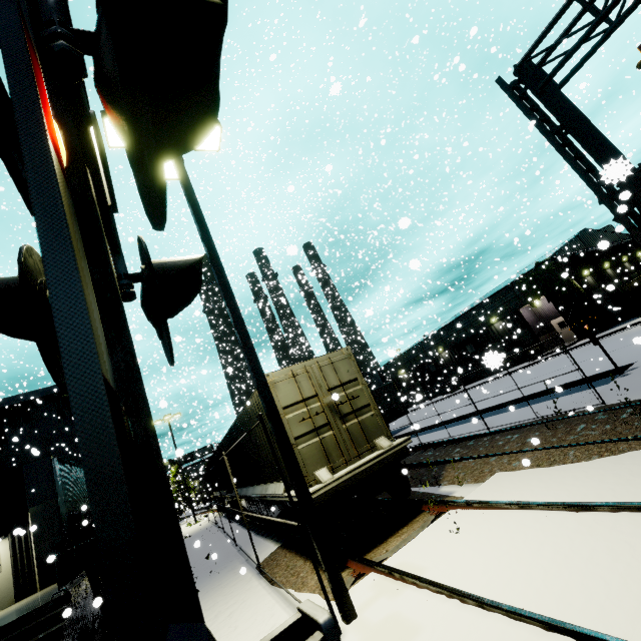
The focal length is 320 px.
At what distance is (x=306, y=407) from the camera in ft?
24.7

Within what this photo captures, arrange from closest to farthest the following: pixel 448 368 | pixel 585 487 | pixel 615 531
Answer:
pixel 615 531 < pixel 585 487 < pixel 448 368

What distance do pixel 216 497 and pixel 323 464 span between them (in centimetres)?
2063

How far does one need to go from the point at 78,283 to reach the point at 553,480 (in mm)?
7395

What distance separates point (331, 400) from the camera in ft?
25.5

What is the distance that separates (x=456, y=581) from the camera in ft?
13.6

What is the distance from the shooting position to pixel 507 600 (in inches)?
136

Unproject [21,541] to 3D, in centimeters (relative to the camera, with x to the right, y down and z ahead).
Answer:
(-1231, 909, 1320)

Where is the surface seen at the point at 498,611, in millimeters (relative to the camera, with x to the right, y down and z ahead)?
(1841, 3012, 3318)

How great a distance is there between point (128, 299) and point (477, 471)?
8.69 meters

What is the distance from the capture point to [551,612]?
3.07 meters

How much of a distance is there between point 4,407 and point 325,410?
33087 mm

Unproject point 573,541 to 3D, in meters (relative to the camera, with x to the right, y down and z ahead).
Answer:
(3.07, 2.68, 3.89)

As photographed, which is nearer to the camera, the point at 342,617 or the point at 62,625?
the point at 342,617

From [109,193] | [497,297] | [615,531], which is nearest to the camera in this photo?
[109,193]

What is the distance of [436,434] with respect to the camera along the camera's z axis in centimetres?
1866

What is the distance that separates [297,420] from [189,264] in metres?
6.16

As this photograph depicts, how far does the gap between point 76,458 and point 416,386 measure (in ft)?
138

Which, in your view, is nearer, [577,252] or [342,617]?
[342,617]

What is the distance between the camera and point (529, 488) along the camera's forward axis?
18.9 feet

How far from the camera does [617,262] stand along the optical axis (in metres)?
35.8

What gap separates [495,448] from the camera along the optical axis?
8930 millimetres

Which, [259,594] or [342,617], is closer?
[342,617]
